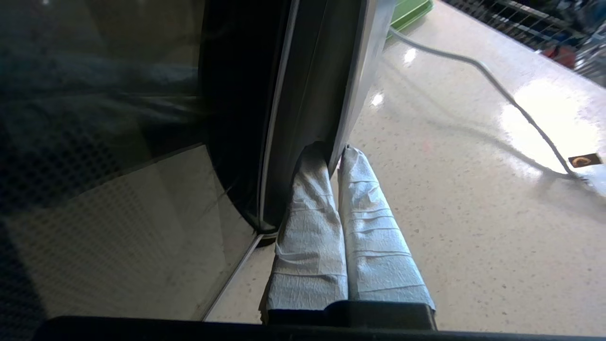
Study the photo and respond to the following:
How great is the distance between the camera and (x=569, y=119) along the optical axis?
0.445 meters

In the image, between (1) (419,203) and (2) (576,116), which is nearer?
(1) (419,203)

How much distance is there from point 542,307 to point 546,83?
0.369 m

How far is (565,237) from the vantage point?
33.4 centimetres

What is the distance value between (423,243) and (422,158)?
0.336 ft

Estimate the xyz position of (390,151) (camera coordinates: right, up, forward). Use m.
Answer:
(0.097, 0.022, 0.343)

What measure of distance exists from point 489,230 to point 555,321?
3.71 inches

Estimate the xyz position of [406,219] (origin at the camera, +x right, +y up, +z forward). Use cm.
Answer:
(10.0, -4.8, 30.0)

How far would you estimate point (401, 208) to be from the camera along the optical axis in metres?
0.307

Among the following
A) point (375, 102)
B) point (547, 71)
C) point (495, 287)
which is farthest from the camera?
point (547, 71)

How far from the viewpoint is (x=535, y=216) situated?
1.115 ft

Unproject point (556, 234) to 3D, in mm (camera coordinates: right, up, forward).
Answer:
(278, -70, 333)

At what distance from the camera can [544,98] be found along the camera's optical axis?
18.09 inches

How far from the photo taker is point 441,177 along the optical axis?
33.9 cm

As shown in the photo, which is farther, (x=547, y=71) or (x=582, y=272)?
(x=547, y=71)

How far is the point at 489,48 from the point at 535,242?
33.8 cm

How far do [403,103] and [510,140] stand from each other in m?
0.151

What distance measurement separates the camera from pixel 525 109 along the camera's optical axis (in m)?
0.436

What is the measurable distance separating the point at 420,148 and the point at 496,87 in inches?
7.85

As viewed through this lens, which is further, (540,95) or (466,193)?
(540,95)

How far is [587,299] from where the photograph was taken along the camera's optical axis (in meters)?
0.300

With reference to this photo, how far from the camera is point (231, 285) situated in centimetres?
23.9

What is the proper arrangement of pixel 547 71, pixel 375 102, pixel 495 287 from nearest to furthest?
pixel 495 287 → pixel 375 102 → pixel 547 71
